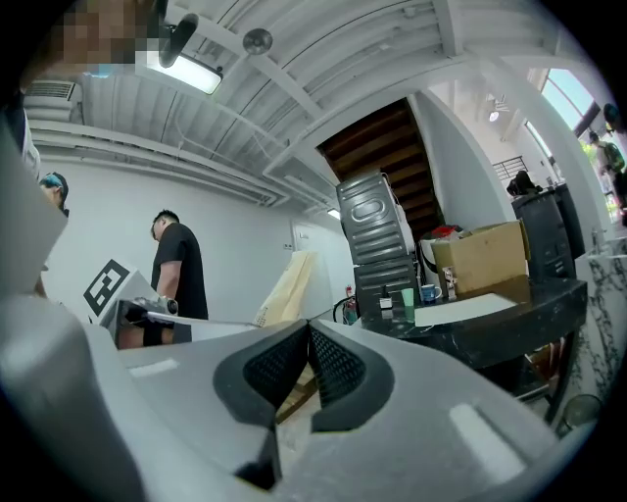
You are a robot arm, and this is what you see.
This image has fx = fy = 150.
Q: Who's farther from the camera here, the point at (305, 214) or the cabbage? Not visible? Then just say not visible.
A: not visible
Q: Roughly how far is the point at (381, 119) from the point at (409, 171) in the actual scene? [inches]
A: 31.3
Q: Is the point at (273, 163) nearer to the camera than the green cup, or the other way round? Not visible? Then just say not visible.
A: green cup
